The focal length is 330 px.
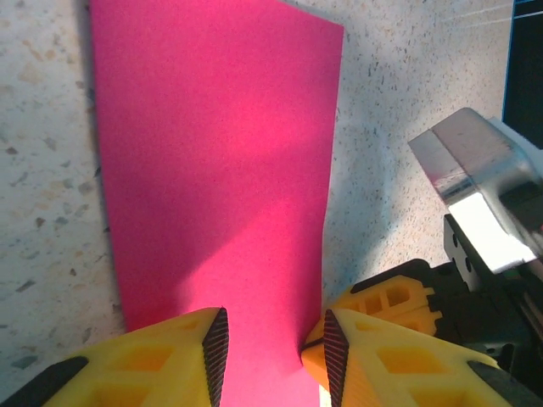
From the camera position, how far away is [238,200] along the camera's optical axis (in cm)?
11.4

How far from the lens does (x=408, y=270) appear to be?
15.1 centimetres

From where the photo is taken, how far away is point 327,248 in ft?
0.53

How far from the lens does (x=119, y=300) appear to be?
8.7 cm

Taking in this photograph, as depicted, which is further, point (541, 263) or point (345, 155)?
point (345, 155)

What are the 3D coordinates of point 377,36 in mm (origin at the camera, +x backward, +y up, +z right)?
(-170, 87, 55)

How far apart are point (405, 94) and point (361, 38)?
64 millimetres

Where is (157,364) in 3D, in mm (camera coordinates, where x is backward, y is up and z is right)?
(-69, -34, -24)

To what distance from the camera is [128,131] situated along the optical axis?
8.3cm

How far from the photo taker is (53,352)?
77 millimetres

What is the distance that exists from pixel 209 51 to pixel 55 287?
0.246 ft

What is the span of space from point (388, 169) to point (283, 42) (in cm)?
11.3

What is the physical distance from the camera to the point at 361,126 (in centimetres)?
17.0

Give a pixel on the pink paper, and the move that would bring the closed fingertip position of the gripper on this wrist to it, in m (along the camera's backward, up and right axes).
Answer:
(213, 153), offset (-0.010, 0.050, -0.019)

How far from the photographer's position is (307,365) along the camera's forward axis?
153 millimetres

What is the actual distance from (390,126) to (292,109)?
0.09 metres

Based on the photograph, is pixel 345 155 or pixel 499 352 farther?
pixel 345 155

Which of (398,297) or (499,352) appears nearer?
(499,352)
